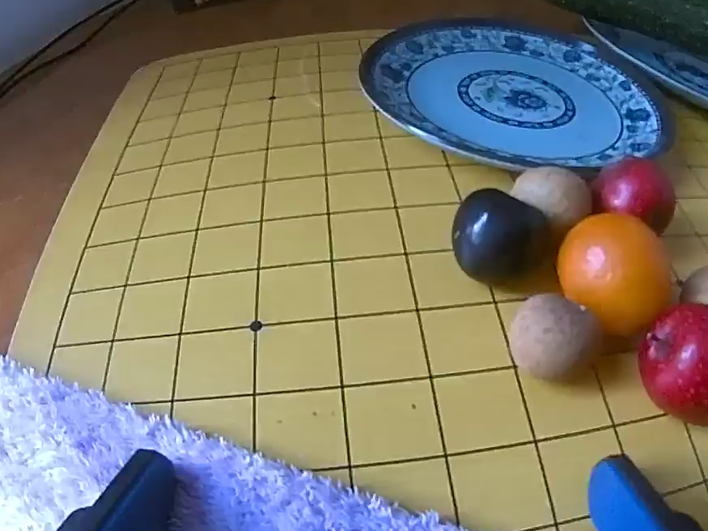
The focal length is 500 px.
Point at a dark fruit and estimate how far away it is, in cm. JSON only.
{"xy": [498, 235], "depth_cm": 13.3}
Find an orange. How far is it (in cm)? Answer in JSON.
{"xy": [615, 269], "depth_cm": 12.0}
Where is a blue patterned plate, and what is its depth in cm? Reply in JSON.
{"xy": [498, 93], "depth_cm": 21.4}
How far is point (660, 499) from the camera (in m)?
0.082
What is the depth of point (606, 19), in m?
0.240
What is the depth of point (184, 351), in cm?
13.7
